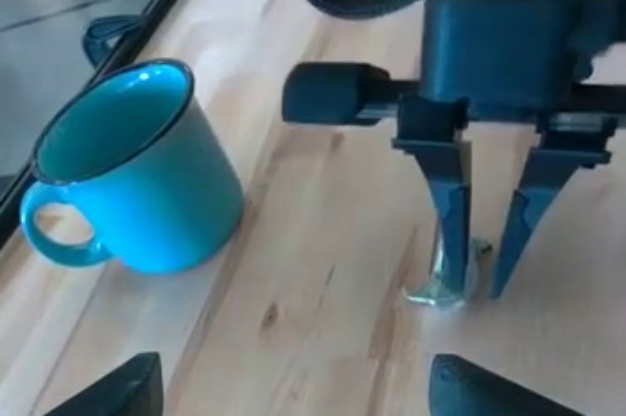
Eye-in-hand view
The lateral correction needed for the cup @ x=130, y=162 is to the left.
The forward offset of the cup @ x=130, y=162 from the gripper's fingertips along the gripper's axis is 21.6 cm.
